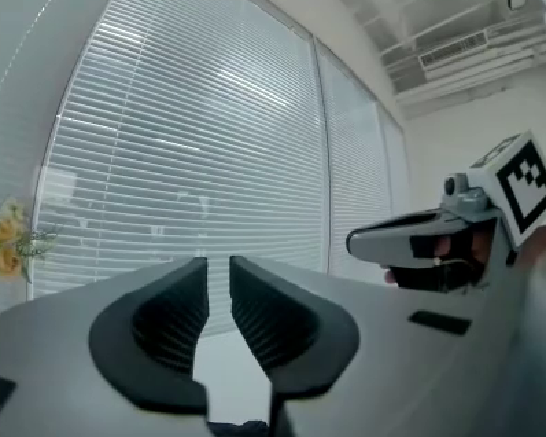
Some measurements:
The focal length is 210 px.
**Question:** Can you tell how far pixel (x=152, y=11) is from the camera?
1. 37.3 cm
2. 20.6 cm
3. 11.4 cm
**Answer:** 1.

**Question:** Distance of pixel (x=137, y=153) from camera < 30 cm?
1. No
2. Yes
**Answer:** 1.

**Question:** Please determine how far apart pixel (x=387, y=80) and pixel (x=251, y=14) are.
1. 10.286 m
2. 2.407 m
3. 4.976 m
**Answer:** 2.

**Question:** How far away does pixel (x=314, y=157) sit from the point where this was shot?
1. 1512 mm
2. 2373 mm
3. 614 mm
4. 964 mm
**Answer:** 4.

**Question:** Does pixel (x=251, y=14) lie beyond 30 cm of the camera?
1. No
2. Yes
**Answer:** 2.

